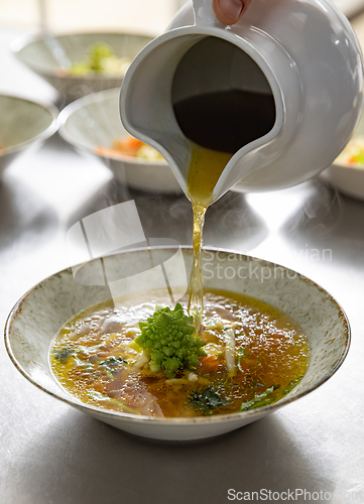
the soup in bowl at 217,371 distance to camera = 62 centimetres
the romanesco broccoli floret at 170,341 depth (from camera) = 61 centimetres
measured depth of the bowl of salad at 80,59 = 137 centimetres
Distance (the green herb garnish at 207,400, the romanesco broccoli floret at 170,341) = 5 centimetres
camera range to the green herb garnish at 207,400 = 59 centimetres
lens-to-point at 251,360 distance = 64 centimetres
